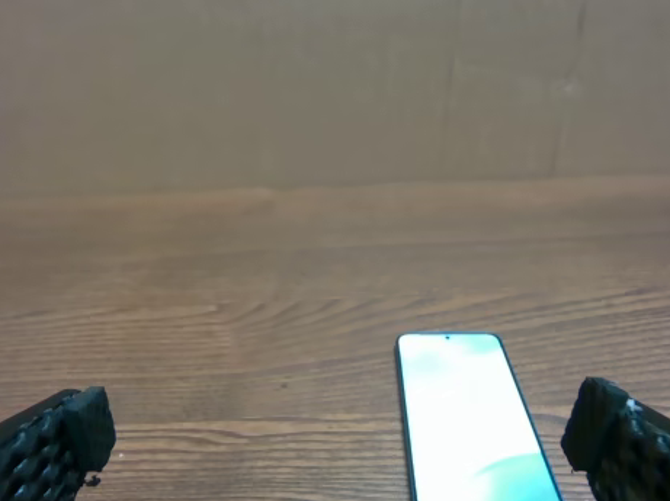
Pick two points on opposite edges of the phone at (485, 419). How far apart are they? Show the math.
Physical span: about 7.8 cm
Edge pixels: (405, 429), (529, 415)
Span in the image = sqrt((529 - 405)^2 + (429 - 415)^2) = 125 px
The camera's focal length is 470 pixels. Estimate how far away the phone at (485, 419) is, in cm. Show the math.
Distance from the camera = focal length * physical span / span in the image = 470 * 7.8 / 125 = 29.3 cm
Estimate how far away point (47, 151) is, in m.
0.601
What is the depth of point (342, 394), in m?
0.315
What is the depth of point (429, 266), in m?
0.445
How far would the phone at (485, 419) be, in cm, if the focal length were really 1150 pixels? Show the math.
Distance from the camera = focal length * physical span / span in the image = 1150 * 7.8 / 125 = 71.8 cm
